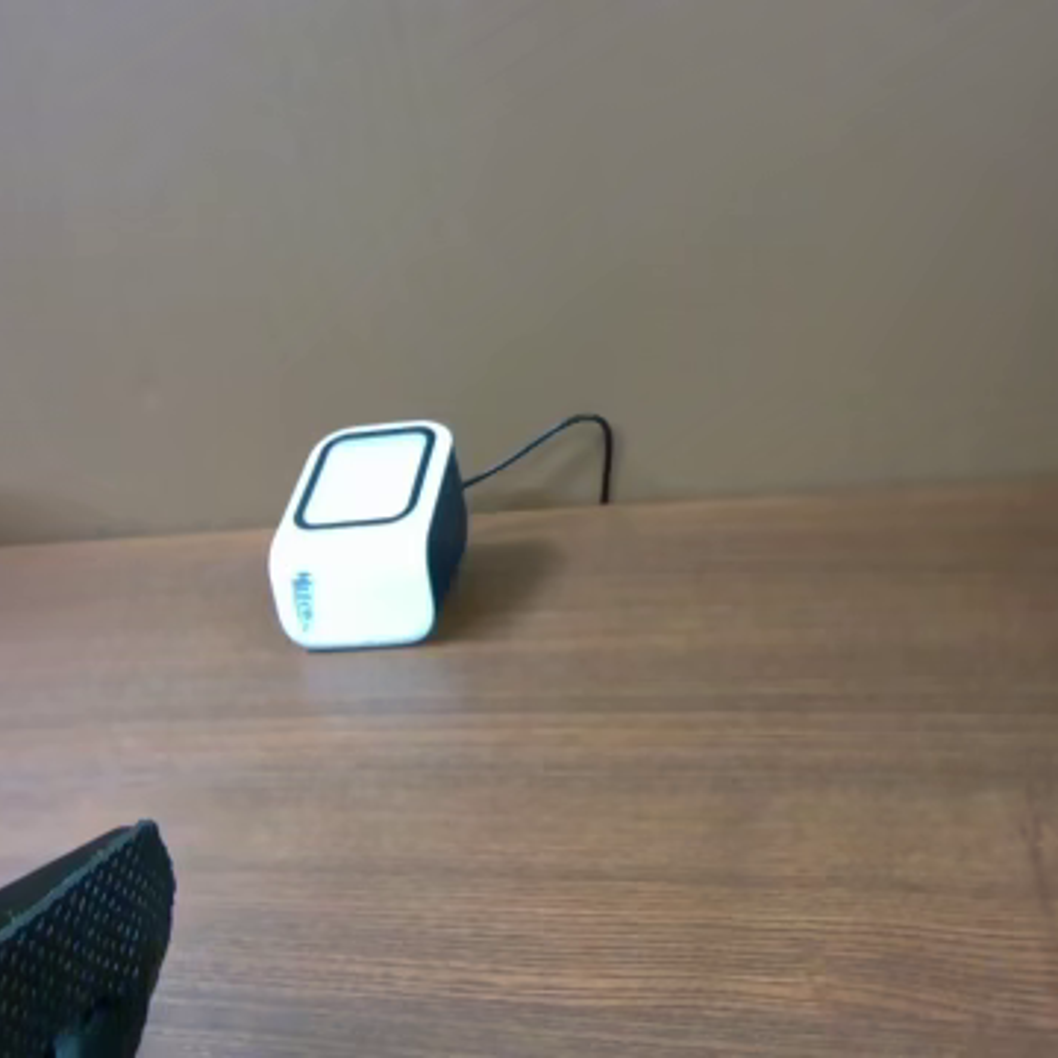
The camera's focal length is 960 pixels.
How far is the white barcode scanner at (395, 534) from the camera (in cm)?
51.8
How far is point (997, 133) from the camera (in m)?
0.52
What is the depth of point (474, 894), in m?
0.34
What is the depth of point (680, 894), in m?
0.33
